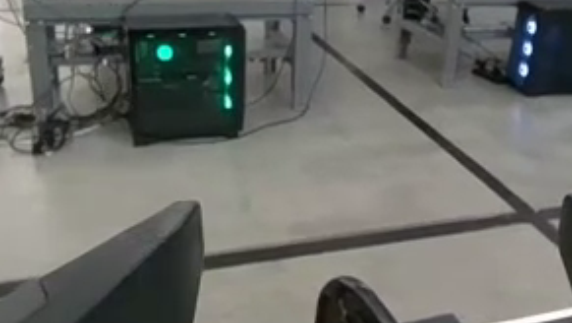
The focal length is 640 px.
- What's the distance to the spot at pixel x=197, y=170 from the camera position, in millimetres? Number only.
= 2349
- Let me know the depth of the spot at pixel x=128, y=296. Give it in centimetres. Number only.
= 7.9
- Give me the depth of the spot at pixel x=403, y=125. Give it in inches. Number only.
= 110.0
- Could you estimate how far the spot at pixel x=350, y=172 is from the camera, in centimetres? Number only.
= 237.9
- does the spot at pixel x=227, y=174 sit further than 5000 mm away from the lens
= no
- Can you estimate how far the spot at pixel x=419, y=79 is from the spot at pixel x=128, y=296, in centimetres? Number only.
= 340.6
